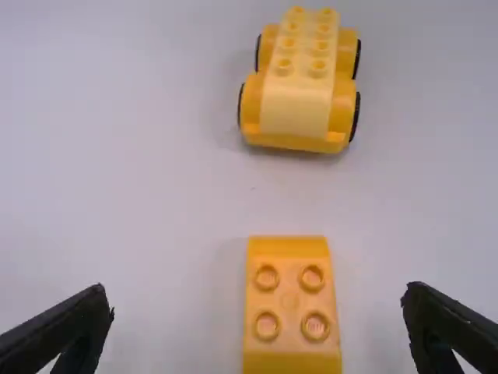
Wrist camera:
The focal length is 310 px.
Compute the x-y correction (gripper frame, no approach) needed to point the gripper at the yellow car.
Options: 1 inch right, then 2 inches up | 1 inch right, then 2 inches down
1 inch right, then 2 inches up
How far ahead of the fingertips, along the gripper's axis, is the yellow car?
Options: 3 inches | 2 inches | 9 inches | 5 inches
3 inches
Is the studded orange block on the gripper's right or left side?
Options: left | right
right
